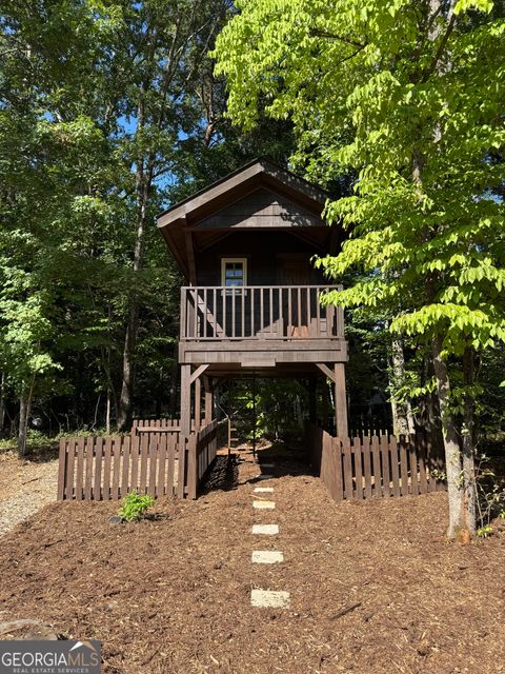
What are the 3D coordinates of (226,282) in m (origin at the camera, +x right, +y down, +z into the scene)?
(-0.69, -1.45, 11.40)

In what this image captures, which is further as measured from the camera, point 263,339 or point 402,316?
point 263,339

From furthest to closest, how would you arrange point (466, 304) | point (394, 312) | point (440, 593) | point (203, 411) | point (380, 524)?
1. point (203, 411)
2. point (394, 312)
3. point (380, 524)
4. point (466, 304)
5. point (440, 593)

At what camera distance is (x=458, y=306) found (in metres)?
4.64

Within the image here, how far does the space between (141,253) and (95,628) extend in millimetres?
17726

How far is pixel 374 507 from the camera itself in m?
7.05

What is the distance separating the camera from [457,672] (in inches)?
115

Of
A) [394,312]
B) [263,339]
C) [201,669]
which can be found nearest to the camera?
[201,669]

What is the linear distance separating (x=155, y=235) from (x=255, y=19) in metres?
15.8

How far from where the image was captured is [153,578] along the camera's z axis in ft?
14.6

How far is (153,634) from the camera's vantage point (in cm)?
340

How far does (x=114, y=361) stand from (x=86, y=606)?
57.0 feet

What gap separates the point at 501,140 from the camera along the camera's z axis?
479 centimetres

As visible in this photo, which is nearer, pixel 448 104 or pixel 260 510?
pixel 448 104

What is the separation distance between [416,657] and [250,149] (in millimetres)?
23060

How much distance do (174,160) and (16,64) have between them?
8.30m

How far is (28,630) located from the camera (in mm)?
3137

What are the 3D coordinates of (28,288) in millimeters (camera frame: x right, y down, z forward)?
(-6839, -1497, 13000)

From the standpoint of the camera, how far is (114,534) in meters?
5.89

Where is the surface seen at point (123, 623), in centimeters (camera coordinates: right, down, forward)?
(-107, 238, 353)

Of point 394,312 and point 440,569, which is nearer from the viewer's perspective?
point 440,569

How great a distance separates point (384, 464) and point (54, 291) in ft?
36.5

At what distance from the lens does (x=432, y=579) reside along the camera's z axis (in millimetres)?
4324
